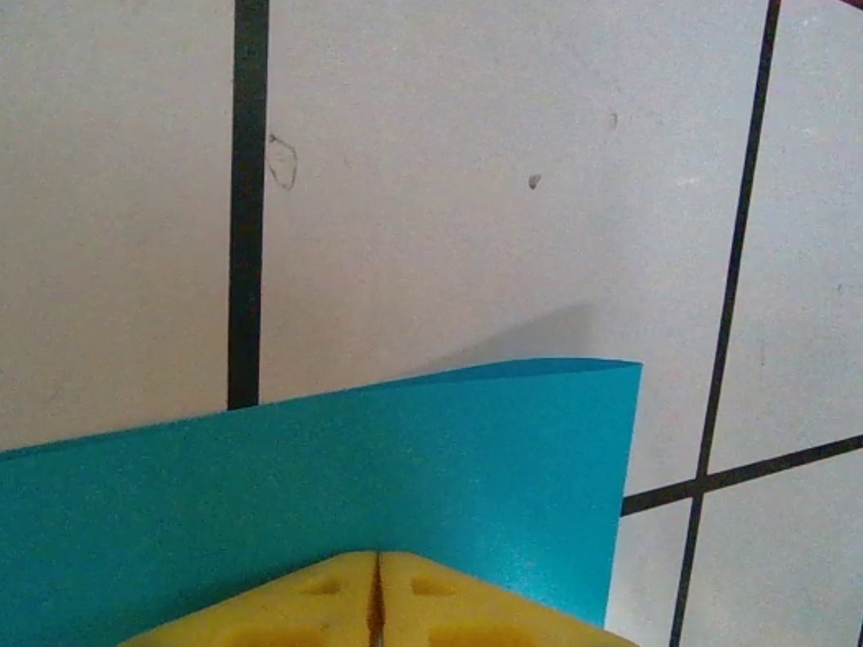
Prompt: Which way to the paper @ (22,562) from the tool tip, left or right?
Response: left

